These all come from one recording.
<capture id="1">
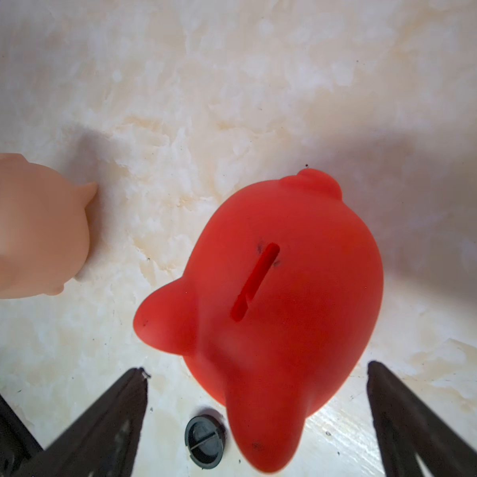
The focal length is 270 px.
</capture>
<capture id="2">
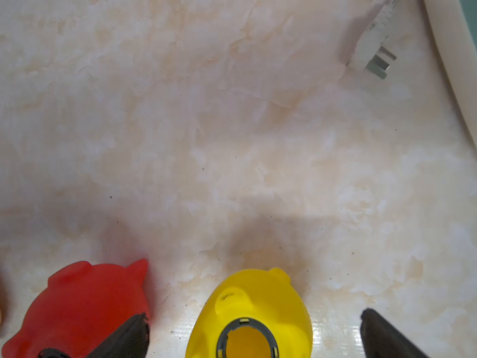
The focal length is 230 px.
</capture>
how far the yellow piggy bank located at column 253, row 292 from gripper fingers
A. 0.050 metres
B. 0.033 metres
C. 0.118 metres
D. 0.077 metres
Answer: D
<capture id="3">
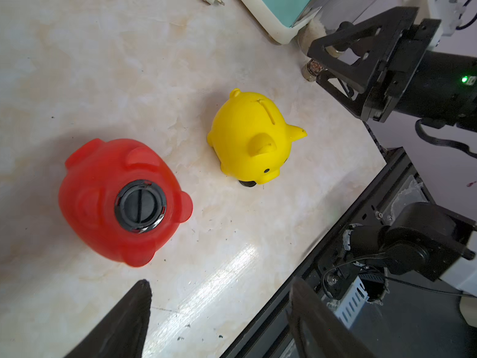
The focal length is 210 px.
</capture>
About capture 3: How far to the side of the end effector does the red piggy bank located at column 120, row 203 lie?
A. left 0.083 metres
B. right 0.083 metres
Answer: A
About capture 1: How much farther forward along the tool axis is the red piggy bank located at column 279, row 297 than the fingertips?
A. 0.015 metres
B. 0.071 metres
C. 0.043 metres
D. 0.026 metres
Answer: A
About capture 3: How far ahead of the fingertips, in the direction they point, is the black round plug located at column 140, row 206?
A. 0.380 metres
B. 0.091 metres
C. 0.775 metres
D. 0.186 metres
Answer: B
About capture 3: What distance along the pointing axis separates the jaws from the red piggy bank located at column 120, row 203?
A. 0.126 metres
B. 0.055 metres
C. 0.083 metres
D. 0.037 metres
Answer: C
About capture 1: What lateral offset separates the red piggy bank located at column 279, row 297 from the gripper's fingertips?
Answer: right 0.008 metres
